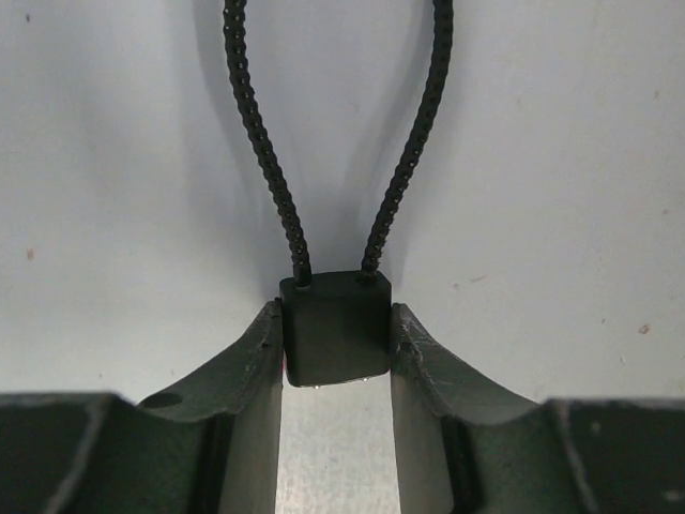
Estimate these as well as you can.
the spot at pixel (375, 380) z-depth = 16.3 centimeters
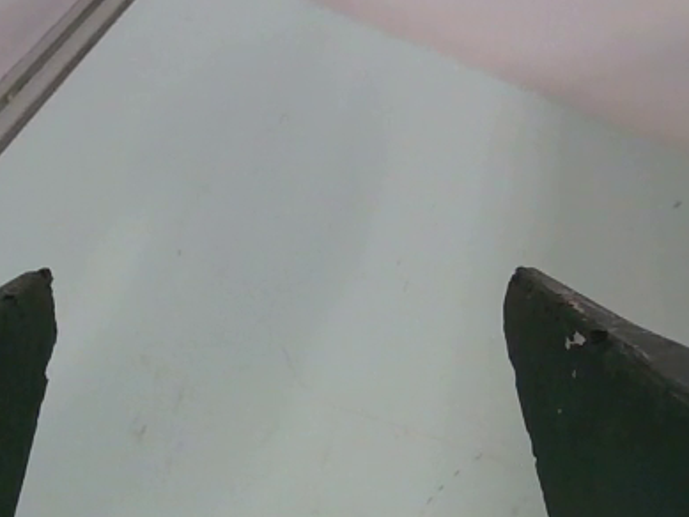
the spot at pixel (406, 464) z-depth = 46.7 centimeters
